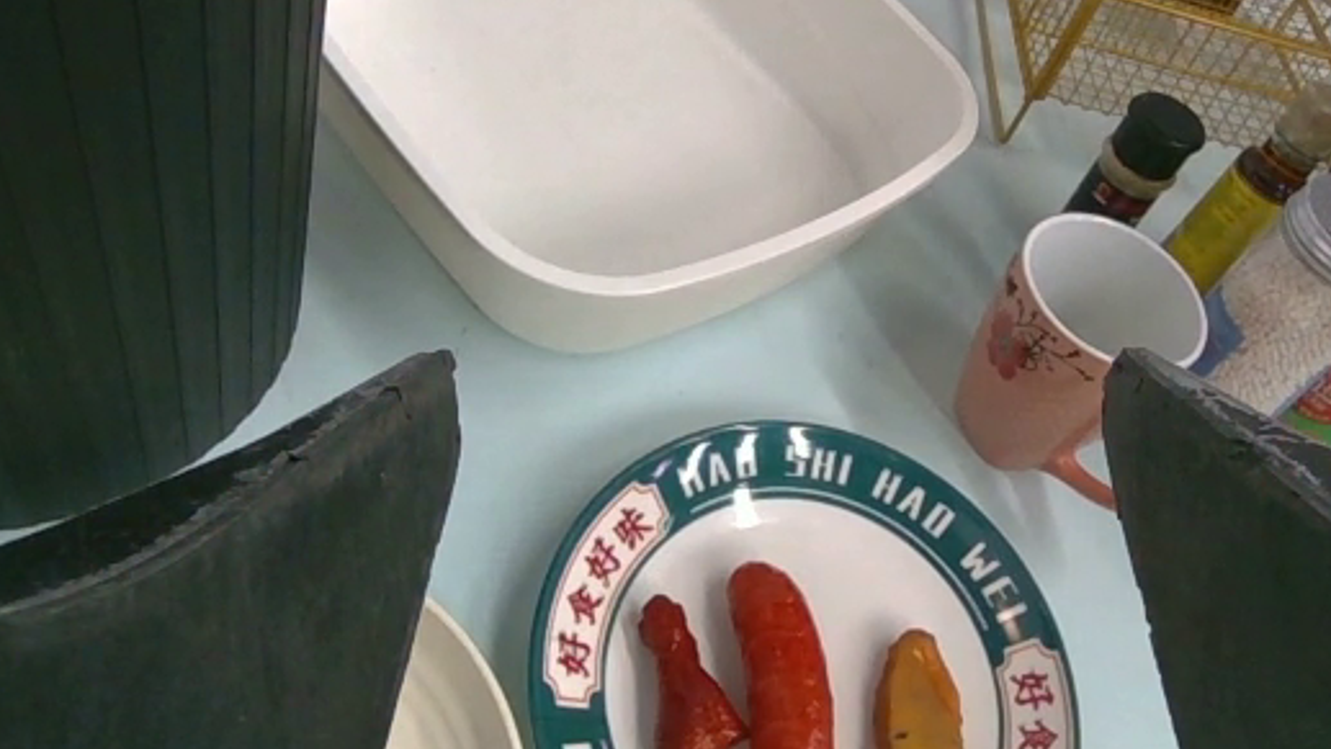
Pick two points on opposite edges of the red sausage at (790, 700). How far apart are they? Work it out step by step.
Physical size ~ 2.8 cm
Endpoints: (747, 706), (829, 695)
Apparent size = sqrt((829 - 747)**2 + (706 - 695)**2) = 83 px
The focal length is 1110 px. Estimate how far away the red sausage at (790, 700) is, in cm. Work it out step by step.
Depth = focal length * physical size / apparent size = 1110 * 2.8 / 83 = 37.4 cm
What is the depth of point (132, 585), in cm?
7.6
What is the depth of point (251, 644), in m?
0.092
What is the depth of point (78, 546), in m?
0.084
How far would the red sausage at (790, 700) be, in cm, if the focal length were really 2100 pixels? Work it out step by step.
Depth = focal length * physical size / apparent size = 2100 * 2.8 / 83 = 70.8 cm
